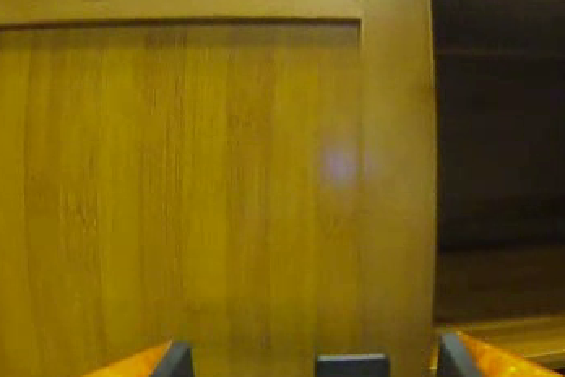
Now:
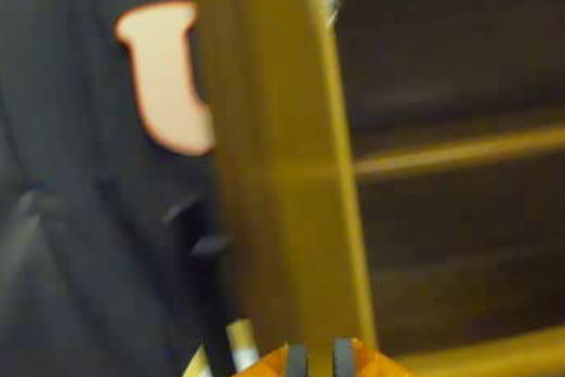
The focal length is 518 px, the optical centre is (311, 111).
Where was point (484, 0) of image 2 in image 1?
hidden
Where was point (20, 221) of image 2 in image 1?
out of view
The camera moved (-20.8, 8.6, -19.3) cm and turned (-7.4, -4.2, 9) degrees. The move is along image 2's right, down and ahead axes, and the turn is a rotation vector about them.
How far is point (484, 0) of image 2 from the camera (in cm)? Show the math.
Match in image 1: hidden, so can't triangulate
Estimated depth ≈ 74.9 cm
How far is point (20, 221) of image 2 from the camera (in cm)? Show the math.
Match in image 1: out of view, so can't triangulate
Estimated depth ≈ 83.7 cm
